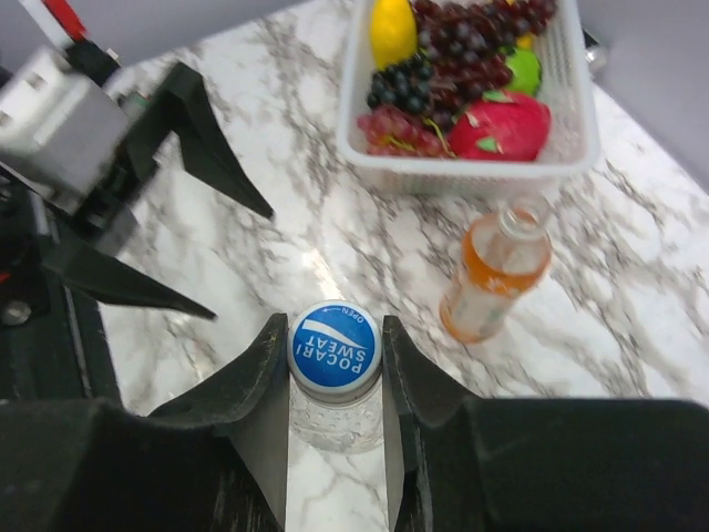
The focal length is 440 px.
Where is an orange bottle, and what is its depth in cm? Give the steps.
Position in the image: (505, 255)
Edge pixels: (463, 239), (526, 290)
Span in the image = sqrt((526 - 463)^2 + (290 - 239)^2) = 81 px
True span ≈ 5.9 cm
Distance = focal length * true span / span in the image = 440 * 5.9 / 81 = 32.0 cm
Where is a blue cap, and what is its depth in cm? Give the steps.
Position in the image: (334, 338)
Edge pixels: (334, 300), (334, 403)
Span in the image = 403 - 300 = 103 px
True span ≈ 3.0 cm
Distance = focal length * true span / span in the image = 440 * 3.0 / 103 = 12.8 cm
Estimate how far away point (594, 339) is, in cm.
45.2
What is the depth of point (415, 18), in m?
0.56
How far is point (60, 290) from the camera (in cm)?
50.5
